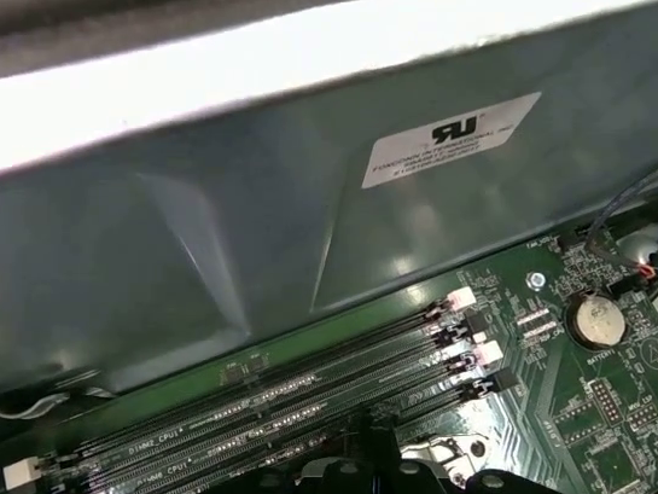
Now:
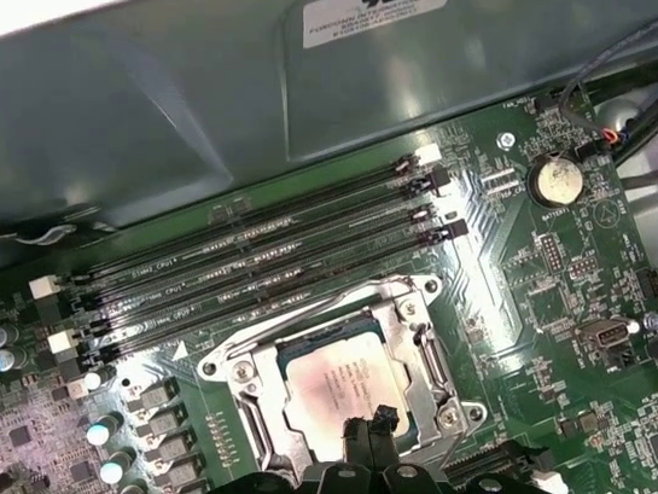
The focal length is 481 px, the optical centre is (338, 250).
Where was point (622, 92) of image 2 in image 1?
[637, 228]
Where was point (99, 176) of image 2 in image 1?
[108, 337]
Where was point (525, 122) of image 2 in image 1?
[552, 261]
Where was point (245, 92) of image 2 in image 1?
[289, 238]
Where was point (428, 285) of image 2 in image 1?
[474, 448]
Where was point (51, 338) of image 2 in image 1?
out of view
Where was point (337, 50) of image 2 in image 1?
[392, 190]
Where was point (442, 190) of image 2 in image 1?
[478, 336]
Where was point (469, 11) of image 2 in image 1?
[524, 149]
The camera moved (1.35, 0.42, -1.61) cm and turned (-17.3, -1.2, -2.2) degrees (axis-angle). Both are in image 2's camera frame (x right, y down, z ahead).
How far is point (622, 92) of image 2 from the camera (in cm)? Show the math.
In image 1: (637, 228)
Lens distortion: small
Corrected for the turn = (637, 228) rotated by (17.3, 1.2, 2.2) degrees = (673, 87)
Disparity in x = 673 − 622 = 51 px
Pixels from centre = 673 − 338 = 335 px
Depth = (focal length × move right − pixels from centre × move ahead) / disparity = (481 × 1.35 − 335 × (-1.61)) / 51 = (649.35 − (-539.35)) / 51 = 1188.7 / 51 = 23.3 cm
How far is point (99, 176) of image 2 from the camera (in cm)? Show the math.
In image 1: (108, 337)
Lens distortion: small
Corrected for the turn = (108, 337) rotated by (17.3, 1.2, 2.2) degrees = (121, 182)
Disparity in x = 121 − 99 = 22 px
Pixels from centre = 121 − 338 = -217 px
Depth = (focal length × move right − pixels from centre × move ahead) / disparity = (481 × 1.35 − (-217) × (-1.61)) / 22 = (649.35 − 349.37) / 22 = 299.98 / 22 = 13.6 cm
